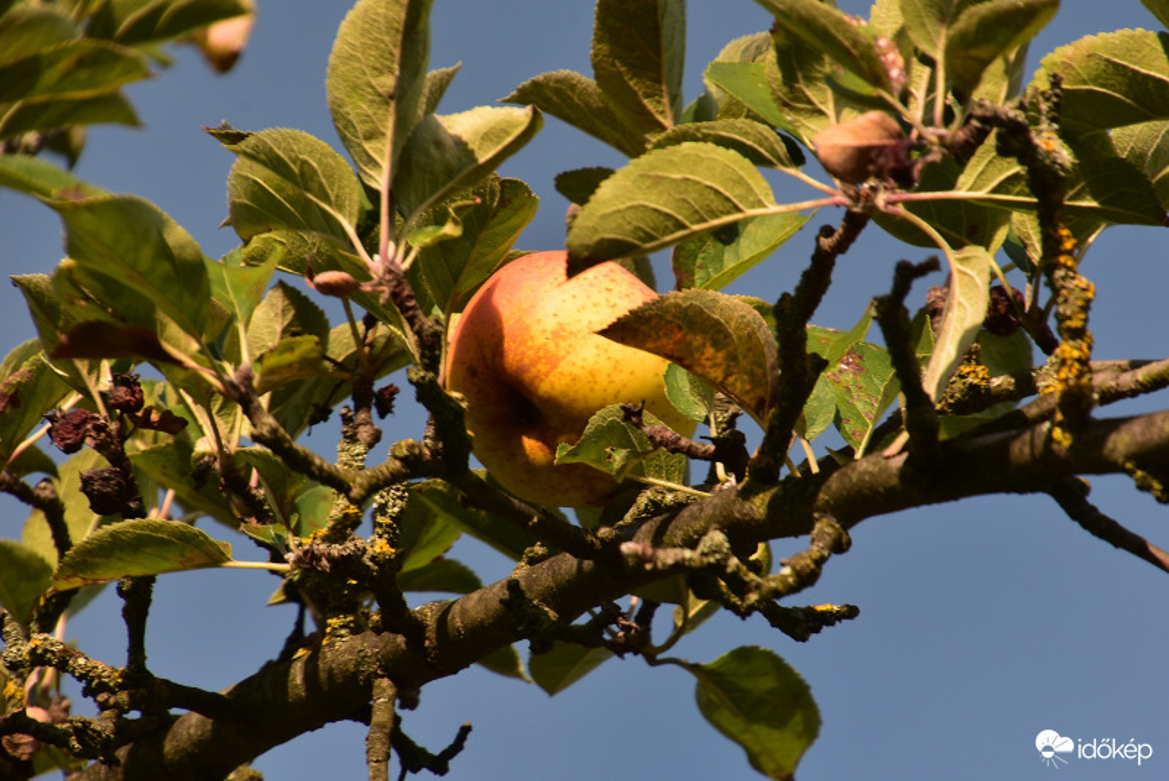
I need to know: is the small twig at (798, 344) over 1 meter from the camera? Reply YES or NO.
Answer: NO
closer to camera: point (558, 296) or the small unripe fruit at (859, 146)?
Answer: the small unripe fruit at (859, 146)
For this image, determine the depth of the green leaf at (667, 201).
Answer: 0.413 meters
Is point (1090, 449) further back in the scene than point (1112, 185)? Reply YES or NO.
Answer: NO
Estimate depth: point (989, 43).
Answer: 0.380 meters
Roughly how far is the small twig at (798, 344) from the green leaf at (667, 201) in the actual scene?
Answer: 0.048 meters
